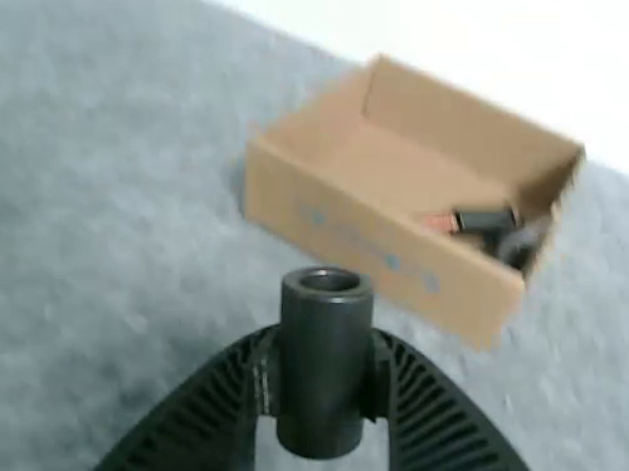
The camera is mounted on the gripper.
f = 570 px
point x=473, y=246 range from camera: 0.332m
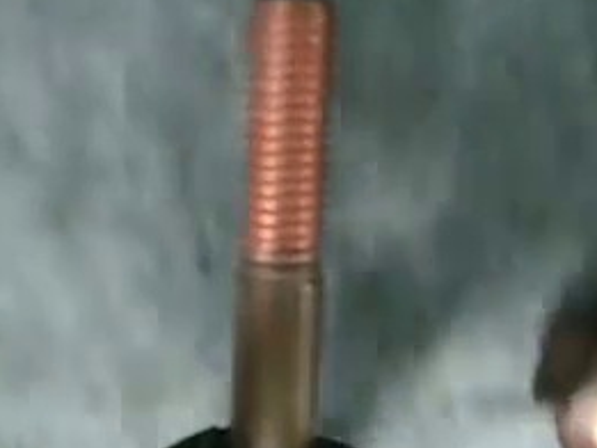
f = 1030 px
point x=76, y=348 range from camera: 0.126m
